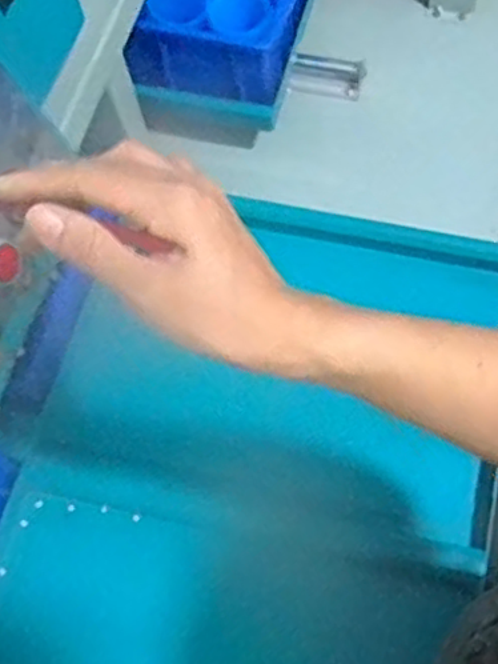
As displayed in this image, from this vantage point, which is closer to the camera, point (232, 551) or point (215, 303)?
point (215, 303)

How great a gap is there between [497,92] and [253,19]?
34.1cm

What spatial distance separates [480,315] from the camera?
0.779 m

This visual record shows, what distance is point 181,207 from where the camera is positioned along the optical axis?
1.115 ft

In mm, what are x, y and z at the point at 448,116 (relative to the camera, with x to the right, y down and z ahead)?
(246, -266, 974)

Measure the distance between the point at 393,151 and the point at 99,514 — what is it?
0.539 m

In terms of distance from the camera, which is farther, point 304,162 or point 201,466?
point 304,162

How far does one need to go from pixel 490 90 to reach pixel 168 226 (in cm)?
76.0

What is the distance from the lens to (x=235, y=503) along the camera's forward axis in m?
0.708

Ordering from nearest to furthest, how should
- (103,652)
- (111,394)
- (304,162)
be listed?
(103,652), (111,394), (304,162)

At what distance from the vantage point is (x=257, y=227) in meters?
0.801

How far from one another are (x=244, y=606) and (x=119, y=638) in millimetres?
104

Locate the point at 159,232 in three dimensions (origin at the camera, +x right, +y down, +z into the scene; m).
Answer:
(-0.037, -0.042, 0.345)

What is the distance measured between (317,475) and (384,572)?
99mm

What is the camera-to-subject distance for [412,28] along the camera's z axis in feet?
3.190

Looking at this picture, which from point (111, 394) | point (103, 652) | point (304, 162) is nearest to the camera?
point (103, 652)

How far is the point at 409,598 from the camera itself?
66.0 centimetres

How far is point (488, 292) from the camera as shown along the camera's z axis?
766 millimetres

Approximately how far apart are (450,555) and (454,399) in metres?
0.353

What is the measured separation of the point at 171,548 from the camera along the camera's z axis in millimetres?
703

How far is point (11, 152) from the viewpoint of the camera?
51.2 cm

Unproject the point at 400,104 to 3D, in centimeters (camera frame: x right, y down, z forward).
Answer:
(18.5, -27.7, 96.5)
